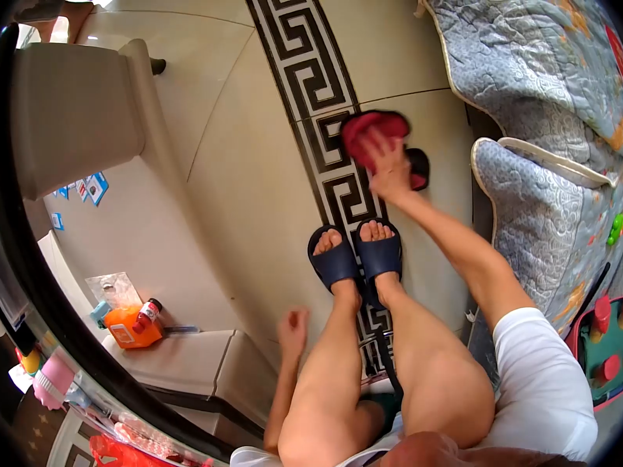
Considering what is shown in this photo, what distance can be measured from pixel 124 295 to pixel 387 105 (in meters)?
0.857

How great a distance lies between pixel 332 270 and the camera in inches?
22.23

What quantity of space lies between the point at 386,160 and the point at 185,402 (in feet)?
2.079

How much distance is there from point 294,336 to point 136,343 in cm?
45.3

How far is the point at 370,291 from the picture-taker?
0.609 metres

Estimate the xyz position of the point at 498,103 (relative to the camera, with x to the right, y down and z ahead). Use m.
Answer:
(0.268, -0.182, 0.222)

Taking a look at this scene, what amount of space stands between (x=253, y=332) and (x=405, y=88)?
0.750 m

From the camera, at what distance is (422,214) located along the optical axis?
378 mm

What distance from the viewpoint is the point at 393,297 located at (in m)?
0.465

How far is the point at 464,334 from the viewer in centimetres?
62.4

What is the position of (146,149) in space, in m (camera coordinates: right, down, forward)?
(-0.310, -0.156, 0.350)

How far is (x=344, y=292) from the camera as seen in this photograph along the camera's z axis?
1.733 ft

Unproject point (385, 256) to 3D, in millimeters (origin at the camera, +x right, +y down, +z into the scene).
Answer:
(172, 54, 534)

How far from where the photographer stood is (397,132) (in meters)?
0.431

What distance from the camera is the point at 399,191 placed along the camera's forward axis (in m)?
0.430

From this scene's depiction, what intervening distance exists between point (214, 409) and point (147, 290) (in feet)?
1.240

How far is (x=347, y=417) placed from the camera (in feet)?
0.710

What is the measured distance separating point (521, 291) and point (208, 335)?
0.623 meters
